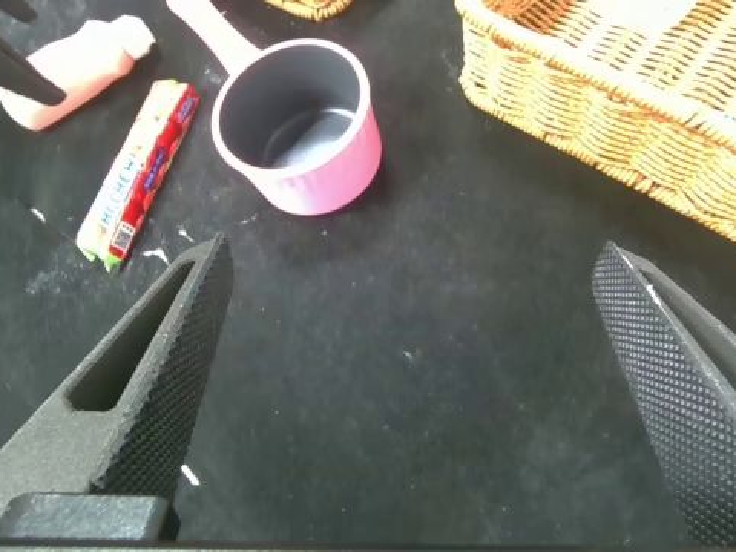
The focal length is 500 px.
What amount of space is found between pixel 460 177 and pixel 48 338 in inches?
10.84

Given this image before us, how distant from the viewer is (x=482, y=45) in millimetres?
256

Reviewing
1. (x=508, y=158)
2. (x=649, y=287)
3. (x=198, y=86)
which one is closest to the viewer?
(x=649, y=287)

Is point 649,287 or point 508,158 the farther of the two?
point 508,158

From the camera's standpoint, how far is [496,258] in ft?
0.872

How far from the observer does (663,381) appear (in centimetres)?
9.0

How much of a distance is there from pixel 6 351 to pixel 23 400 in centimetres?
3.7

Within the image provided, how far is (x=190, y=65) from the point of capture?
1.206 feet

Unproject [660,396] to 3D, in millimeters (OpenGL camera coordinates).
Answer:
(54, -22, -91)

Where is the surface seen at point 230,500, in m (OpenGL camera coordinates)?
(-0.071, -0.117, -0.257)

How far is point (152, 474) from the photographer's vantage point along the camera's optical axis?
0.277 ft

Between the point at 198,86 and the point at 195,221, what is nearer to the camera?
the point at 195,221

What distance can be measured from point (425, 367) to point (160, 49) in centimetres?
31.5

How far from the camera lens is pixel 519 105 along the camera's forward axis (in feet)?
0.893

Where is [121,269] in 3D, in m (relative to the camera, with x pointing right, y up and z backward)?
(-0.158, 0.004, -0.321)

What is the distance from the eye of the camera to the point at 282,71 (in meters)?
0.291

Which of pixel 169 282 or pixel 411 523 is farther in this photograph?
pixel 411 523

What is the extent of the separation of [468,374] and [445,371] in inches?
0.46

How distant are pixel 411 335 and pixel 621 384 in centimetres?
10.3

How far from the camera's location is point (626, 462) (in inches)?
8.65

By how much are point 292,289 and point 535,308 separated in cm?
13.5

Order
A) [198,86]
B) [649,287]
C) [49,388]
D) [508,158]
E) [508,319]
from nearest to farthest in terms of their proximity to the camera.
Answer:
[649,287], [508,319], [508,158], [49,388], [198,86]

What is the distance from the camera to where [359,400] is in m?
0.258
